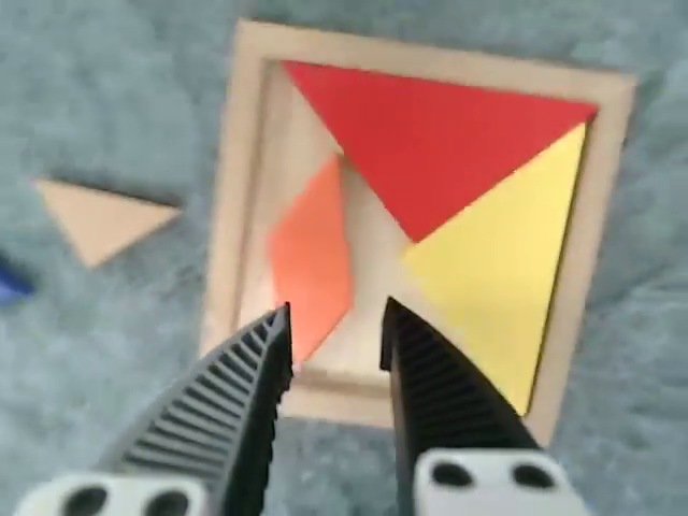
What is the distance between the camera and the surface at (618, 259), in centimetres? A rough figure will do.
Roughly 17cm.

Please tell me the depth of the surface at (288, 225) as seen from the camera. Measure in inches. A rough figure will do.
Roughly 6in.

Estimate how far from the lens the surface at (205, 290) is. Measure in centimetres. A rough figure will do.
Roughly 17cm.

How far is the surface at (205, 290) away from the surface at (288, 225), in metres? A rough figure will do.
Roughly 0.04m.

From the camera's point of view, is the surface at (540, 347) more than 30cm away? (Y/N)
N.

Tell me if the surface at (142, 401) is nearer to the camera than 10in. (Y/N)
Y.

